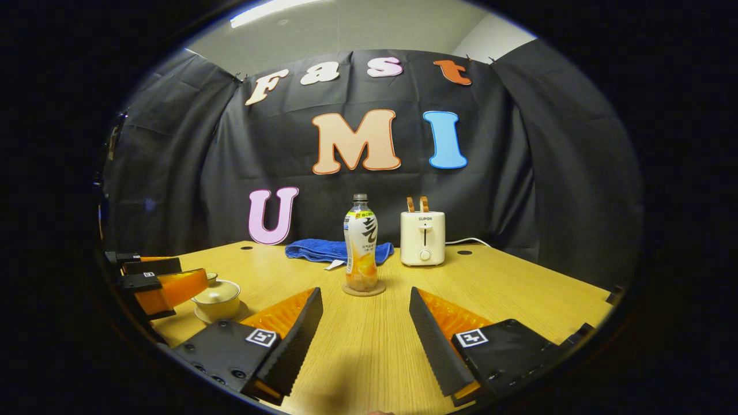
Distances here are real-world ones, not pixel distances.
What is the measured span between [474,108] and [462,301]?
2.972 feet

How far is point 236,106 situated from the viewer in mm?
806

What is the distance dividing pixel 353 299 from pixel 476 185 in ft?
2.18

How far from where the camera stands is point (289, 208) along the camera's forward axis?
793mm

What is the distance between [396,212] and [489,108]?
75.3 cm

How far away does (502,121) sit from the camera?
1.985ft

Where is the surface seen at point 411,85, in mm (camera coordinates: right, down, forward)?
(204, -715, 703)

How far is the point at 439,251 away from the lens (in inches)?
18.94

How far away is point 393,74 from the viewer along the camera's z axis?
0.72m

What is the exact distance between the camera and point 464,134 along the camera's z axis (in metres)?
0.67

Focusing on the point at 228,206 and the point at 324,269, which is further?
the point at 228,206

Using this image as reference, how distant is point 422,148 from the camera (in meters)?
0.71

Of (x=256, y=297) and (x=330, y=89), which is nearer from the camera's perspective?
(x=256, y=297)

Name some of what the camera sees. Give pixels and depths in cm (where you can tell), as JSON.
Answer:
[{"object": "water bottle", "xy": [361, 245]}, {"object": "folded blue towel", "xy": [322, 249], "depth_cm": 60.2}, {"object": "round coaster", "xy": [364, 290], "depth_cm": 35.9}, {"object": "white toaster", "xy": [423, 237], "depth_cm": 48.3}, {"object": "tabletop", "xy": [518, 293]}, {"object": "teacup", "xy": [217, 300]}]

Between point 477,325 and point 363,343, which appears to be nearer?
point 477,325

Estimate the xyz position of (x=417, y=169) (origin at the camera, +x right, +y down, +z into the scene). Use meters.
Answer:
(0.193, -0.198, 0.718)

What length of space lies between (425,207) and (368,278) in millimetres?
324

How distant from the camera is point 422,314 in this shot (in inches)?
4.30
